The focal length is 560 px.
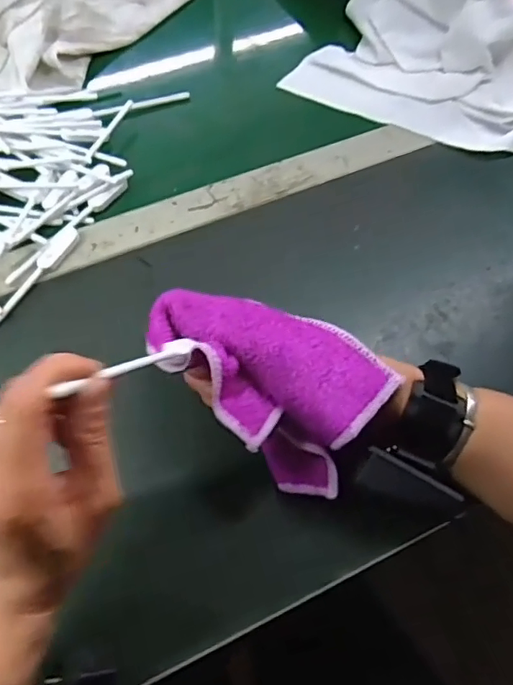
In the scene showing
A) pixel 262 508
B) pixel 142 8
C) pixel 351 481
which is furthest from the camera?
pixel 142 8

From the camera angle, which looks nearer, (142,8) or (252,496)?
(252,496)

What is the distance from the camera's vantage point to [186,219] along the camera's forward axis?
488 mm

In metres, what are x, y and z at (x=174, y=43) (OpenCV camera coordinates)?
(-0.092, -0.334, 0.605)

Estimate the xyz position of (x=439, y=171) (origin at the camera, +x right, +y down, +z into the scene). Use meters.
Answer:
(0.171, -0.160, 0.523)

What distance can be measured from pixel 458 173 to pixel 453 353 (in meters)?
0.188

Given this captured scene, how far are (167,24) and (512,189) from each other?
41.6 cm

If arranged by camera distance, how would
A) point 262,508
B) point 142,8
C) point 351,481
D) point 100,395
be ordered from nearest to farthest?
1. point 100,395
2. point 351,481
3. point 262,508
4. point 142,8

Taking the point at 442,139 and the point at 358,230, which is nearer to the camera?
the point at 358,230

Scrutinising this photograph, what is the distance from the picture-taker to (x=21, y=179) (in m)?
0.482

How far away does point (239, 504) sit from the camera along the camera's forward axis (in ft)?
1.403

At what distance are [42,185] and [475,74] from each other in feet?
1.452

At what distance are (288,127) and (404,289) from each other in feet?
0.685

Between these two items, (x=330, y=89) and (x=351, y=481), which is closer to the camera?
(x=351, y=481)

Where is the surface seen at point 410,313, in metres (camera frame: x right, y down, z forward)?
(0.126, -0.024, 0.464)

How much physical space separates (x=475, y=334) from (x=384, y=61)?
32.8cm

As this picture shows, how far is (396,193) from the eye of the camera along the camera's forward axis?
19.84 inches

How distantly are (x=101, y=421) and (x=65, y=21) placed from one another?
0.533 metres

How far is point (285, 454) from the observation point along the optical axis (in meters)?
0.386

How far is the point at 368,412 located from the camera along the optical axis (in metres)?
0.340

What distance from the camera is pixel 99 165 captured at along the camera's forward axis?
0.501 m

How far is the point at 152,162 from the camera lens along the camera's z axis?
517 millimetres

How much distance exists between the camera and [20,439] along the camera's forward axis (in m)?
0.225
